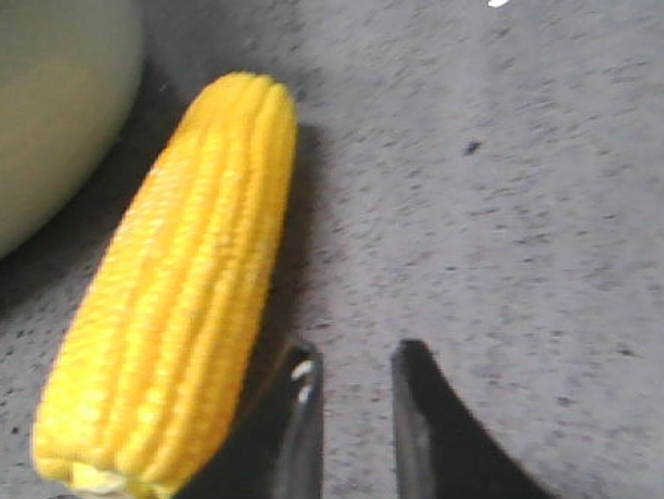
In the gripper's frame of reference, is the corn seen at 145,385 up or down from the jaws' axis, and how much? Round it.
4 cm down.
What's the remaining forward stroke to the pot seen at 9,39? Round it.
About 12 cm.
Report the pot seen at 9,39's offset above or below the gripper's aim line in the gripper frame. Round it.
4 cm up.
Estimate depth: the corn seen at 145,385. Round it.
About 19 cm.
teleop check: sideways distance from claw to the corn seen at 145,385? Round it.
5 cm to the left.
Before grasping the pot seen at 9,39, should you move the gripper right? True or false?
False.
